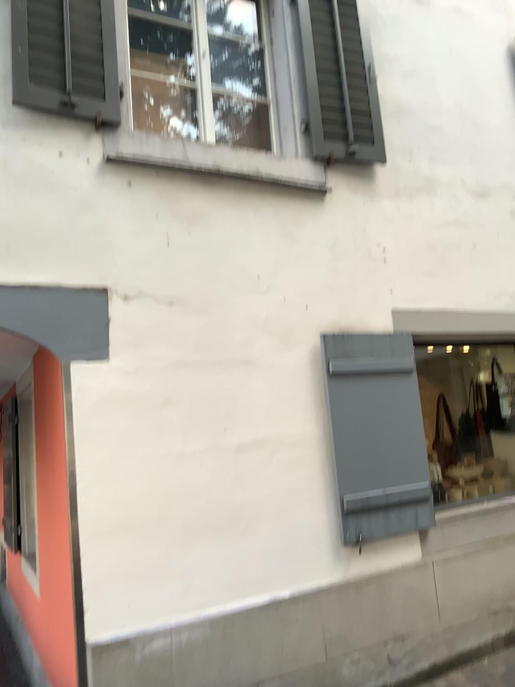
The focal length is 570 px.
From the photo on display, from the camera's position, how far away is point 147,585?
2.72 metres

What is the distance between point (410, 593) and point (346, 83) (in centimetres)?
327

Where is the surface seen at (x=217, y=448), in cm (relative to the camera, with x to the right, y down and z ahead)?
(-22, 57, 304)

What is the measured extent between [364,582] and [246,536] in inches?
31.3

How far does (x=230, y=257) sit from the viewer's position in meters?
3.29

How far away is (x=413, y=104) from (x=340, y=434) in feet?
8.34

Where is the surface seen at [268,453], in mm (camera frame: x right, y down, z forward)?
(54, 620, 3170)

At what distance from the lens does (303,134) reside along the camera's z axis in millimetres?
3682

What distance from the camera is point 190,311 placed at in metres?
3.12

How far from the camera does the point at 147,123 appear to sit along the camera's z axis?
11.6ft

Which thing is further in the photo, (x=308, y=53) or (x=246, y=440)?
(x=308, y=53)

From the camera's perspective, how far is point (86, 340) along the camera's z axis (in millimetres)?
2830

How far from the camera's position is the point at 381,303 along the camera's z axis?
3.71 metres

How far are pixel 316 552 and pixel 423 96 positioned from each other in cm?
333

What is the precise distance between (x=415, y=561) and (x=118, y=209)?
8.78 ft

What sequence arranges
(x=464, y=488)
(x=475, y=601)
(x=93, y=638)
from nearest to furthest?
1. (x=93, y=638)
2. (x=475, y=601)
3. (x=464, y=488)

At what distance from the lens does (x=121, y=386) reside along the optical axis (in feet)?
9.43

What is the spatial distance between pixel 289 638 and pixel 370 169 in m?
2.92

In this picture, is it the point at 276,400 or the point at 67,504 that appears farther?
the point at 276,400

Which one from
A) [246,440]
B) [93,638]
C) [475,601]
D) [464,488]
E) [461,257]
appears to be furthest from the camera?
[464,488]

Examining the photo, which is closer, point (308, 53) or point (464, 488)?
point (308, 53)

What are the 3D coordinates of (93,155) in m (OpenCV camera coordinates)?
(-0.86, -0.97, 3.00)

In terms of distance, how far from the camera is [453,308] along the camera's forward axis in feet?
12.9
